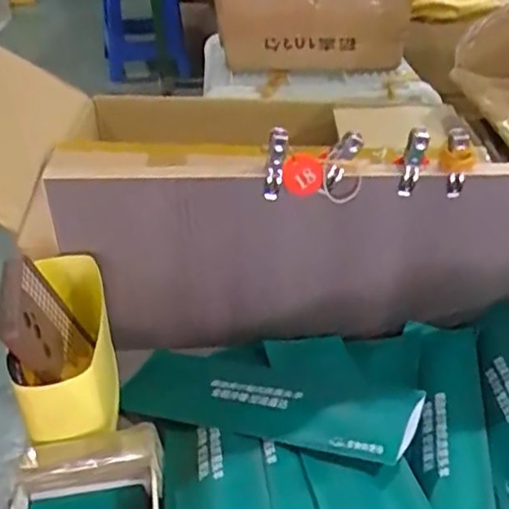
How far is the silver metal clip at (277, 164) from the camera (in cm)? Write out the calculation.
Endpoints: (281, 127), (270, 201)
True size: about 6.2 cm
Size in the image = sqrt((281 - 270)^2 + (201 - 127)^2) = 75 px
Focal length: about 650 px
Distance = focal length * true size / size in the image = 650 * 6.2 / 75 = 53.7 cm
